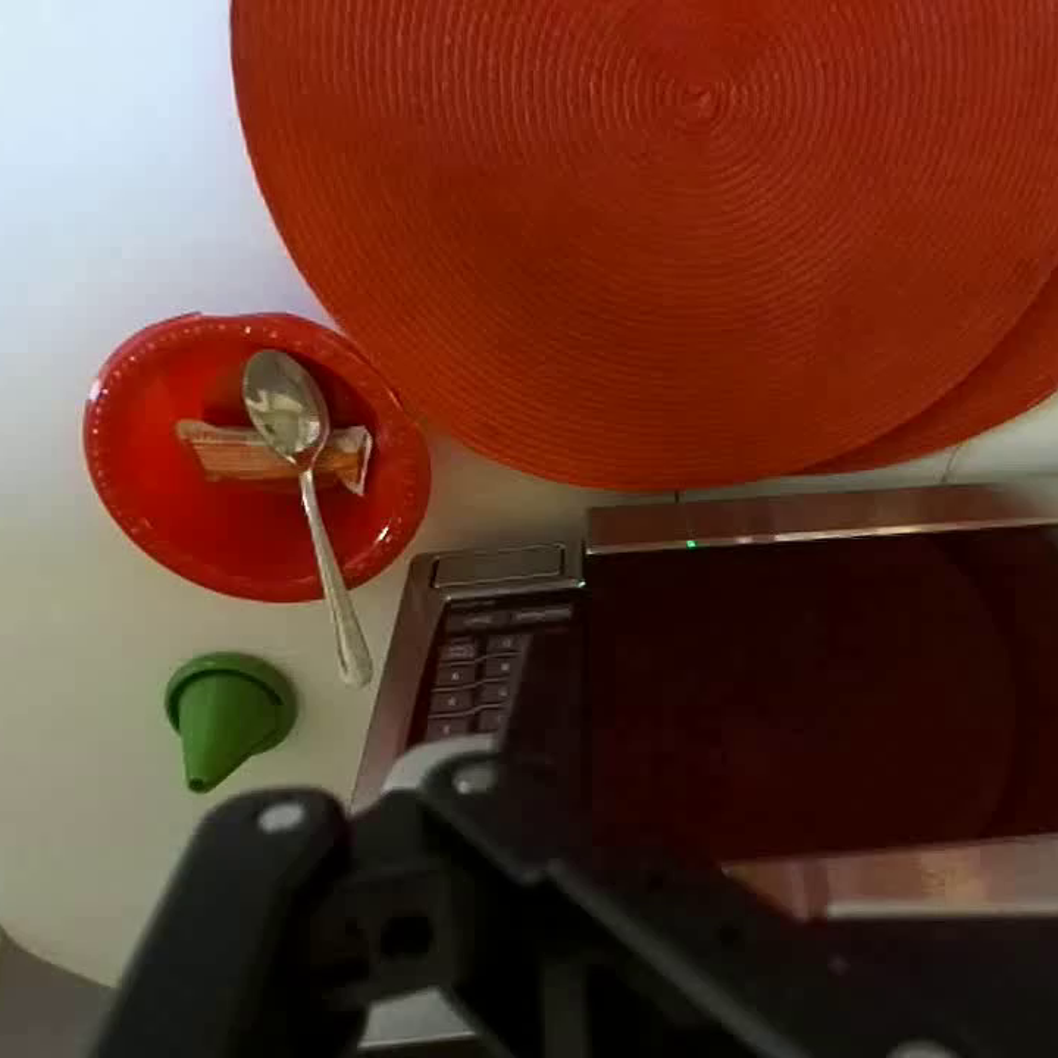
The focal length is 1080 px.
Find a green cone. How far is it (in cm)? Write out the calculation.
Location: (228, 692)
Opposite edges: (189, 663), (251, 754)
Apparent span = sqrt((251 - 189)^2 + (754 - 663)^2) = 110 px
True span: about 6.1 cm
Depth = focal length * true span / apparent span = 1080 * 6.1 / 110 = 59.9 cm
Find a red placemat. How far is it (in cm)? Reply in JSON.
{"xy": [679, 225], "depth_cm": 49.3}
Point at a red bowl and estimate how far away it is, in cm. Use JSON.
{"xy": [222, 531], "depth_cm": 52.3}
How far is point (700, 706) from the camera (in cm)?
44.0
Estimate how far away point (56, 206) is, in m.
0.471
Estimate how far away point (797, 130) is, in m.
0.476
